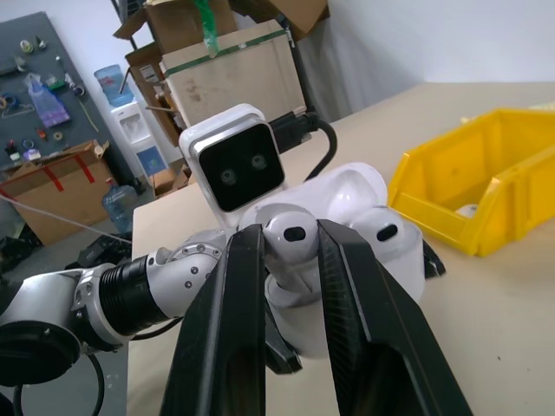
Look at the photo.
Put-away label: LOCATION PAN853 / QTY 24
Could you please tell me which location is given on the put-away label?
The location on the label is PAN853.
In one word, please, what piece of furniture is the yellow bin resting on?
Table
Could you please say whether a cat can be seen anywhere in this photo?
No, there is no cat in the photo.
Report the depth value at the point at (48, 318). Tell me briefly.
It's 23.9 cm away.
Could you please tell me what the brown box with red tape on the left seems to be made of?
Brown cardboard
